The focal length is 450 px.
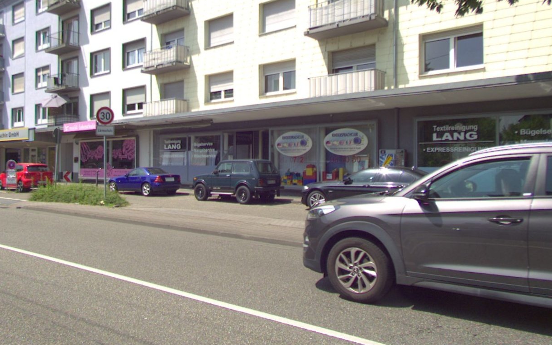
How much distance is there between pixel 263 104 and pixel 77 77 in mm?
16989

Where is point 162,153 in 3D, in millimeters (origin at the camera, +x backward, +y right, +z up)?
(-25256, -6498, 1066)

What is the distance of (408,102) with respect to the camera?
16.0 metres

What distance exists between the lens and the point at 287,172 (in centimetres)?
2055

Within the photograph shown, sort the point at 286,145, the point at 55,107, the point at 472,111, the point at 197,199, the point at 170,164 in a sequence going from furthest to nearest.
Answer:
the point at 55,107 > the point at 170,164 > the point at 286,145 > the point at 197,199 > the point at 472,111

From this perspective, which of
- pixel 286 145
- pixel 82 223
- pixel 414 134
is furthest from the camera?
pixel 286 145

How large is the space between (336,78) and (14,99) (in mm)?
29870

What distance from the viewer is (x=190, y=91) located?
77.3ft

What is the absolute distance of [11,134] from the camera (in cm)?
3124

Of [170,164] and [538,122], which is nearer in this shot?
[538,122]

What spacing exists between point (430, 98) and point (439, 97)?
0.36m

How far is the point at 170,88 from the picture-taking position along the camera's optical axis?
82.0ft

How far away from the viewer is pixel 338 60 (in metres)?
18.7

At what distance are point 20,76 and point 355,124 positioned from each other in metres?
29.8

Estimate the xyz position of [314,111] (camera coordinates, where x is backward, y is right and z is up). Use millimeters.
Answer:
(-18205, 1486, 2378)

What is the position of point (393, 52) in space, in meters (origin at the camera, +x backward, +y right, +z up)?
(-17.10, 4.25, 4.28)

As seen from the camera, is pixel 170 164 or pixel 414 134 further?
pixel 170 164

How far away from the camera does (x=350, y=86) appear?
1706 cm

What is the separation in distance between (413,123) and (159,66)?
47.6 ft

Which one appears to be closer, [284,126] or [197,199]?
[197,199]

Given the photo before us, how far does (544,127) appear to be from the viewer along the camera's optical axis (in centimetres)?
1536

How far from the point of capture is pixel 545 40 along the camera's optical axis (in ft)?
47.3

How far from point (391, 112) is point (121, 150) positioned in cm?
2278
